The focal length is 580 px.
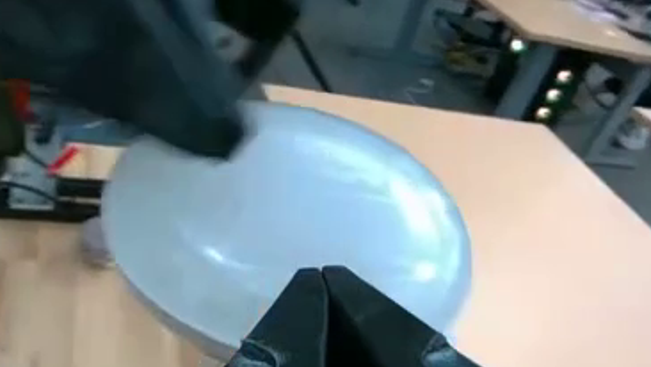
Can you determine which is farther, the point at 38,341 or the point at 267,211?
the point at 38,341

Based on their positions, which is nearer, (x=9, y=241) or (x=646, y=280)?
(x=9, y=241)

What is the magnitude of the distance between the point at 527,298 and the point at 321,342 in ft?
2.79

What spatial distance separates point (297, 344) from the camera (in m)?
0.07

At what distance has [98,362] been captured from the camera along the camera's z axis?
1.885 ft

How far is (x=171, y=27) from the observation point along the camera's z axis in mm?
123

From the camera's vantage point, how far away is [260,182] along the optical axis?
0.507ft

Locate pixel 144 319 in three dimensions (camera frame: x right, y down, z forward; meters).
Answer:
(-0.203, 0.153, 0.636)

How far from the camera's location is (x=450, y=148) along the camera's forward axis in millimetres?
1191

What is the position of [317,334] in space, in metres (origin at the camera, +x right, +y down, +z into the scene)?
(-0.001, 0.020, 0.078)

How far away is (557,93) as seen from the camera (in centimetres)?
315.4

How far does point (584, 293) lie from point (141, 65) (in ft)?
3.05

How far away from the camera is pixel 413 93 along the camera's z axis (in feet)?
10.82

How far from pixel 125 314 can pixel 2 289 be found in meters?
0.14

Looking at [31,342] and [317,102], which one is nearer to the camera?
[31,342]

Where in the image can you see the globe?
(287, 227)

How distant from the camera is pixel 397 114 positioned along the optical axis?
1.26 metres
